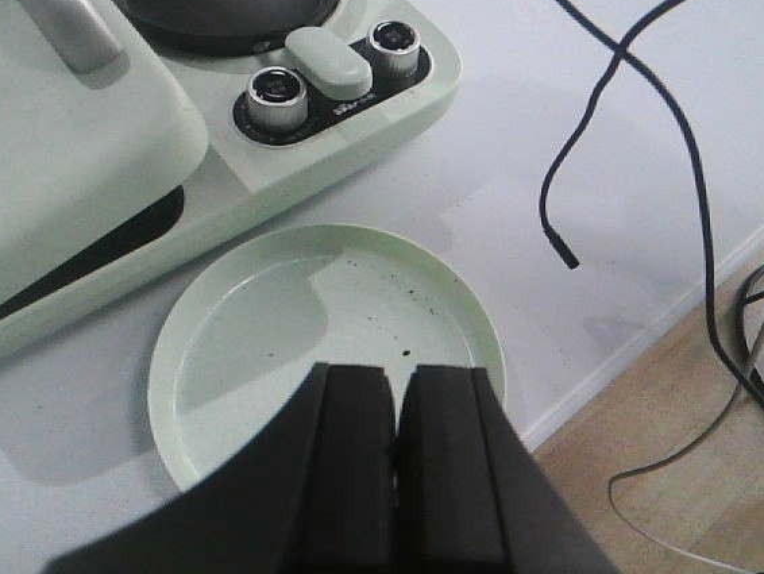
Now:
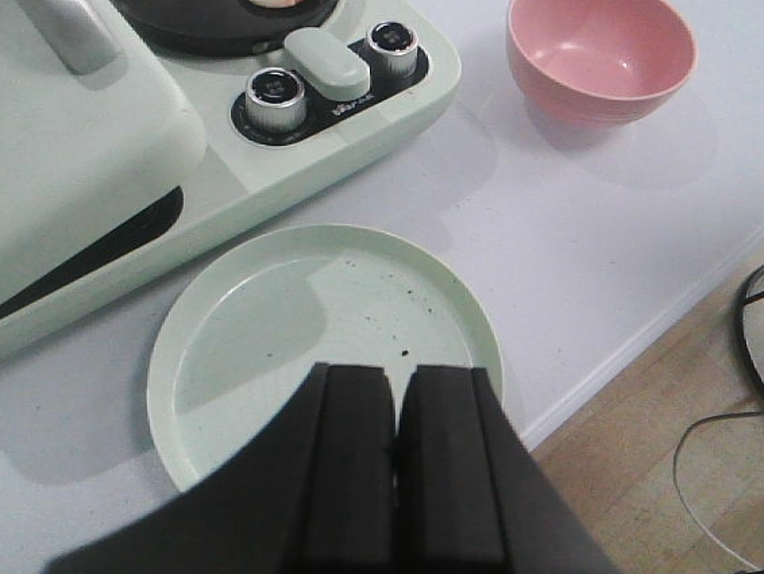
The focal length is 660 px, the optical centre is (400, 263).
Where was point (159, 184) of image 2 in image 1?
[161, 183]
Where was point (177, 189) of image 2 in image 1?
[178, 189]
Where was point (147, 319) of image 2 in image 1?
[148, 319]
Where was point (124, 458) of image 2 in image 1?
[125, 458]
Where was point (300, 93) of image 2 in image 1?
[301, 93]
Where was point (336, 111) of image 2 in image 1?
[338, 110]
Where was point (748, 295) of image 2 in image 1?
[748, 295]
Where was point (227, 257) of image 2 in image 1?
[228, 256]
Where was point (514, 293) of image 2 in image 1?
[516, 293]
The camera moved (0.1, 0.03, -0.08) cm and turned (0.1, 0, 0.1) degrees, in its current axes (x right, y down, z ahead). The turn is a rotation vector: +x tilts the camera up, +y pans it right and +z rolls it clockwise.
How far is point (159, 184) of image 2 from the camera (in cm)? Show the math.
Match in image 1: (161, 183)
Lens distortion: small
Without the rotation = (161, 183) rotated by (-0.1, 0, -0.1) degrees = (161, 185)
Parallax in x = 161 - 159 = 2 px, too small to triangulate
Depth ≈ 30.5 cm
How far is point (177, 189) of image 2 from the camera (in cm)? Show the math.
Match in image 1: (178, 189)
Lens distortion: small
Without the rotation = (178, 189) rotated by (-0.1, 0, -0.1) degrees = (178, 191)
Parallax in y = 191 - 189 = 2 px, too small to triangulate
Depth ≈ 35.4 cm
